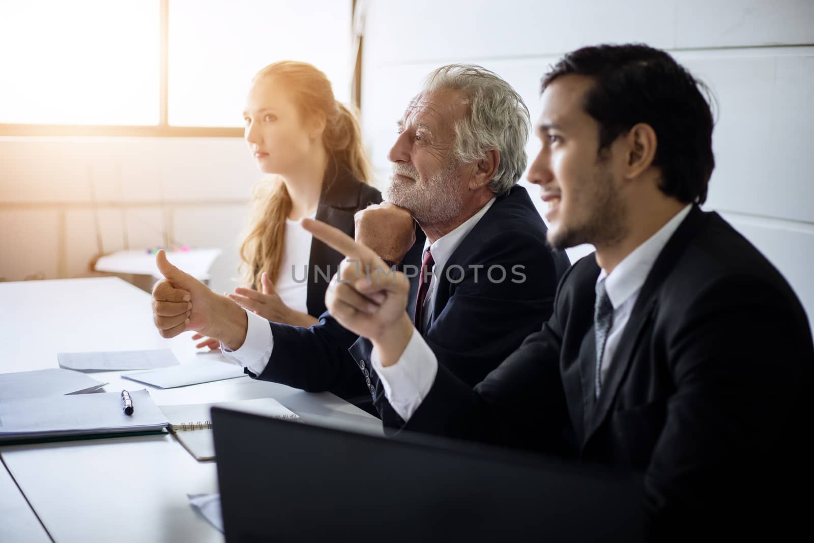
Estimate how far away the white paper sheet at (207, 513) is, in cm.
102.7
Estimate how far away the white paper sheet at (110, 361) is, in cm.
177.7
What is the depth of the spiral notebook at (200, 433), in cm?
137.1
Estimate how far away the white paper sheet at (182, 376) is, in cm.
167.3
